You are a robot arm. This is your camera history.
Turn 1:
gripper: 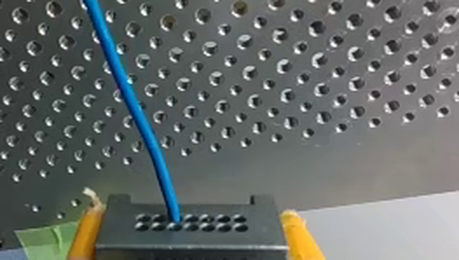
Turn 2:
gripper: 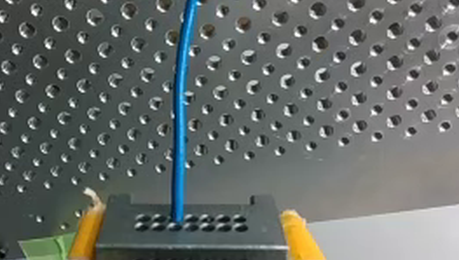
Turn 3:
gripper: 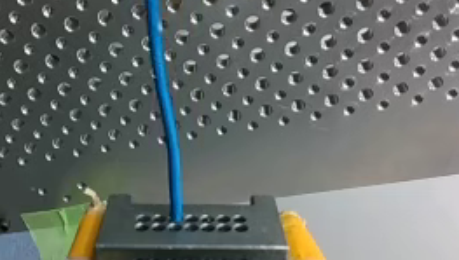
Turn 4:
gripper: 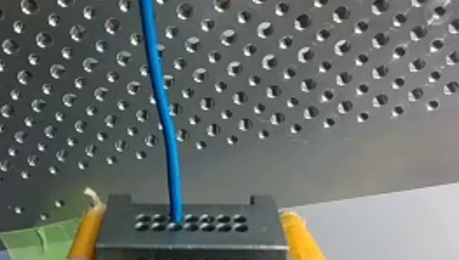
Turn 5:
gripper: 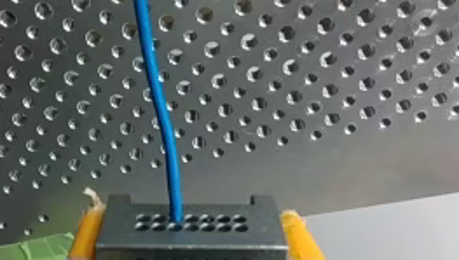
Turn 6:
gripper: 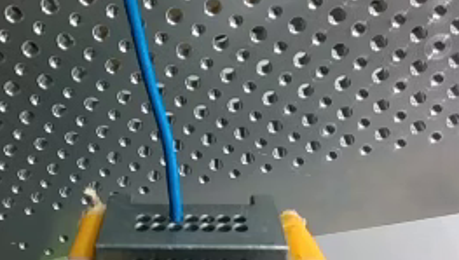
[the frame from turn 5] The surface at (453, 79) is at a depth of 30.8 cm.
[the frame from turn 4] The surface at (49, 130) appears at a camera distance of 32.6 cm.
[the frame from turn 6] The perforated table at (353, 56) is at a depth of 29.1 cm.
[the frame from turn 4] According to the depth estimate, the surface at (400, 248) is 40.8 cm from the camera.
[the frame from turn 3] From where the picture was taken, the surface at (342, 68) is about 31.9 cm away.
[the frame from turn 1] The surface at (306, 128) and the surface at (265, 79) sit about 4.5 cm from each other.
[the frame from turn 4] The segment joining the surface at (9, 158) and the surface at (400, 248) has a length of 29.1 cm.
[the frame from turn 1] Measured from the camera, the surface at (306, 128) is 34.0 cm away.
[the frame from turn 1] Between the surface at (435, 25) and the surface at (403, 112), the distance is 5.7 cm.
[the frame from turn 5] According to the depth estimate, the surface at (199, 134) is 31.9 cm from the camera.
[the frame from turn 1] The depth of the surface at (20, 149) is 34.1 cm.
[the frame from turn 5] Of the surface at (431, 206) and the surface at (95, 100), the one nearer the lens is the surface at (95, 100).
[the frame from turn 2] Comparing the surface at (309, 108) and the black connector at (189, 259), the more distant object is the surface at (309, 108).
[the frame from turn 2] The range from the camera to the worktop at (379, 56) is 31.0 cm.
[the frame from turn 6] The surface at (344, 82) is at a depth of 30.4 cm.
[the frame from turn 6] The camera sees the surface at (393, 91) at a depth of 30.6 cm.
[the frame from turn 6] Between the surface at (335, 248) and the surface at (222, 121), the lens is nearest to the surface at (222, 121).
